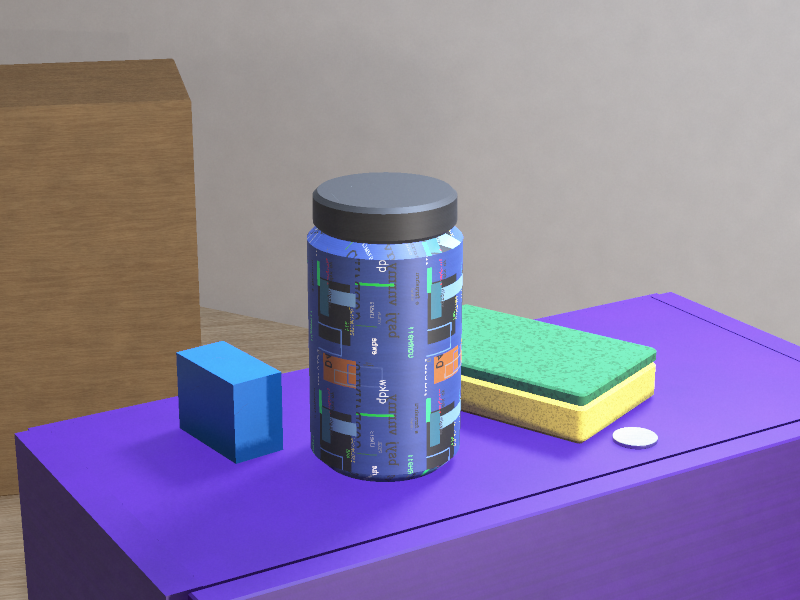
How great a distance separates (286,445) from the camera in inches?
27.73

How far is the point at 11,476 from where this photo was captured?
11.059 feet

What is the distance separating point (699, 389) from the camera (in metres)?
0.766

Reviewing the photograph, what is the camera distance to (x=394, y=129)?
13.255 ft

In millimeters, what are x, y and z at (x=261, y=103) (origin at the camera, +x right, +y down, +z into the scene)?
(-365, -518, 4221)

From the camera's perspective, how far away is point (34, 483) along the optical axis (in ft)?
2.298

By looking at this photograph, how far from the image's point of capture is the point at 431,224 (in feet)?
2.086

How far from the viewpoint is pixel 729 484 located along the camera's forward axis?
2.291 feet

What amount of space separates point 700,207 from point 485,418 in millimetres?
3041

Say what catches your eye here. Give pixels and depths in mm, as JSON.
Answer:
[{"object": "jar", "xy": [385, 325], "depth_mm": 640}, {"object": "block", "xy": [230, 401], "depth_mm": 679}]

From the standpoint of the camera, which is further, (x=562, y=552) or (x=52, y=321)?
(x=52, y=321)

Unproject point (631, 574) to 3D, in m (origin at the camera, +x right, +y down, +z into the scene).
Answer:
(0.099, 0.117, 0.682)

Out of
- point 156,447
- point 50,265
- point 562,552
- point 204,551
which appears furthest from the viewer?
point 50,265

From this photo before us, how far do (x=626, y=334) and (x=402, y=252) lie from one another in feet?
0.782

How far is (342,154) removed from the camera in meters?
4.140

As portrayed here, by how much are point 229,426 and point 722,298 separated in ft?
10.350

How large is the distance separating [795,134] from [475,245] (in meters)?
0.870

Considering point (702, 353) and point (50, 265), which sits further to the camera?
point (50, 265)
